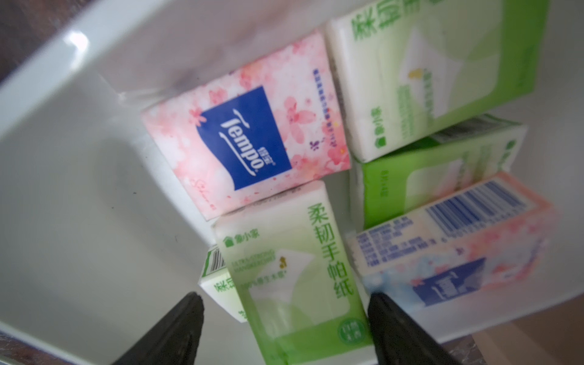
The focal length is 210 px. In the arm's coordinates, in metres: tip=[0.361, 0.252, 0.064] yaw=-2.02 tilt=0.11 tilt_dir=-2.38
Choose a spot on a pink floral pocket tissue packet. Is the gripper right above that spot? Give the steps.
Pink floral pocket tissue packet: pixel (248, 137)
Spot straight below the gripper: (286, 300)
Offset right in the picture ≈ -0.014 m
Offset up in the picture ≈ 0.064 m
Picture right, in the arm's axes = (cos(yaw), sin(yaw)) = (cos(-2.02), sin(-2.02)) = (-0.434, -0.901)
Picture up, in the arm's axes = (-sin(yaw), cos(yaw)) = (0.901, -0.434)
Move = offset right · picture right + offset up · picture up = -0.014 · (-0.434, -0.901) + 0.064 · (0.901, -0.434) = (0.064, -0.015) m
New position = tip + move = (0.361, 0.252) + (0.064, -0.015) = (0.425, 0.237) m
Length of the move = √(0.064² + (-0.015)²) = 0.066 m
Lined up (within 0.02 m)? 0.066 ≥ 0.02, so no
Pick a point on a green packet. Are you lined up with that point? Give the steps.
Green packet: pixel (278, 238)
Spot straight below the gripper: (286, 300)
Offset right in the picture ≈ -0.003 m
Offset up in the picture ≈ 0.027 m
Picture right, in the arm's axes = (cos(yaw), sin(yaw)) = (cos(-2.02), sin(-2.02)) = (-0.434, -0.901)
Picture up, in the arm's axes = (-sin(yaw), cos(yaw)) = (0.901, -0.434)
Move = offset right · picture right + offset up · picture up = -0.003 · (-0.434, -0.901) + 0.027 · (0.901, -0.434) = (0.026, -0.009) m
New position = tip + move = (0.361, 0.252) + (0.026, -0.009) = (0.387, 0.243) m
Length of the move = √(0.026² + (-0.009)²) = 0.028 m
Lined up (within 0.02 m)? 0.028 ≥ 0.02, so no
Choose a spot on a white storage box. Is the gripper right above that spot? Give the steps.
White storage box: pixel (104, 251)
Spot straight below the gripper: (286, 300)
Offset right in the picture ≈ -0.094 m
Offset up in the picture ≈ 0.007 m
Picture right, in the arm's axes = (cos(yaw), sin(yaw)) = (cos(-2.02), sin(-2.02)) = (-0.434, -0.901)
Picture up, in the arm's axes = (-sin(yaw), cos(yaw)) = (0.901, -0.434)
Move = offset right · picture right + offset up · picture up = -0.094 · (-0.434, -0.901) + 0.007 · (0.901, -0.434) = (0.047, 0.082) m
New position = tip + move = (0.361, 0.252) + (0.047, 0.082) = (0.408, 0.334) m
Length of the move = √(0.047² + 0.082²) = 0.095 m
Lined up (within 0.02 m)? 0.095 ≥ 0.02, so no
